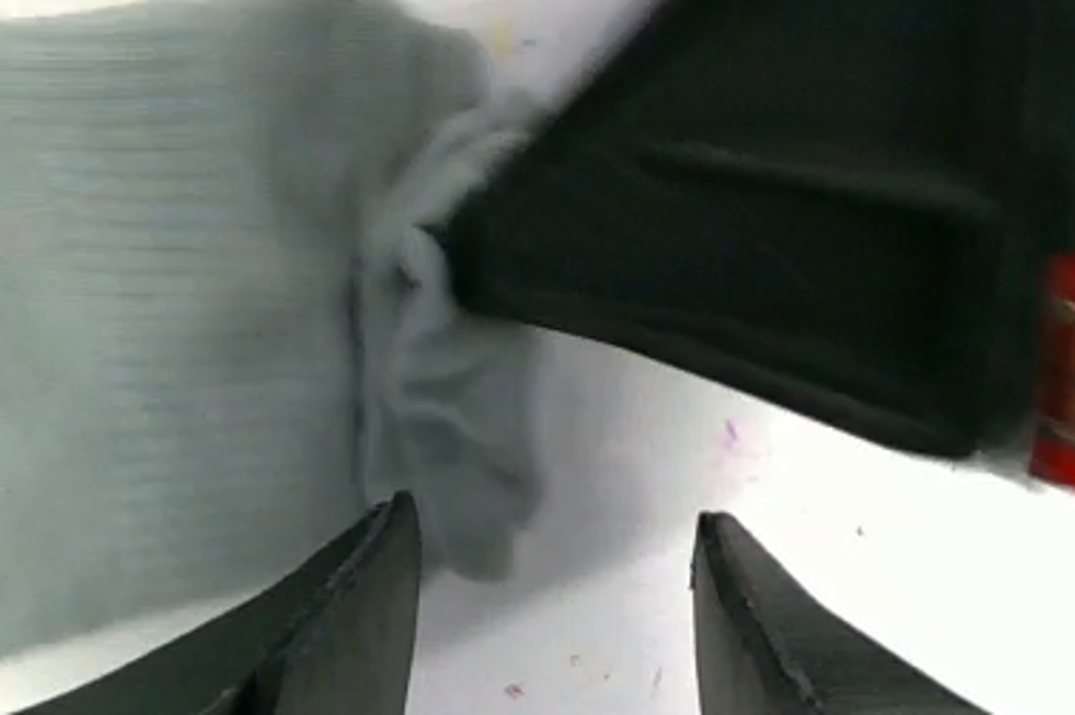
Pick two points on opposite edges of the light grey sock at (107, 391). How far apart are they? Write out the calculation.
Actual size ≈ 8.0 cm
Opposite edges: (77, 16), (126, 615)
Size in the image = √((126 - 77)² + (615 - 16)²) = 601 px
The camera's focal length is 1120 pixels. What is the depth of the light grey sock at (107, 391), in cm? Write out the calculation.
Distance from the camera = focal length · actual size / size in the image = 1120 · 8.0 / 601 = 14.9 cm
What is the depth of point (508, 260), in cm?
14.4
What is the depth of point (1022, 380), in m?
0.093
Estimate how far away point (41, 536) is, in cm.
15.1
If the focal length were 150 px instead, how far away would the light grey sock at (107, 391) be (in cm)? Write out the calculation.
Distance from the camera = focal length · actual size / size in the image = 150 · 8.0 / 601 = 2.0 cm
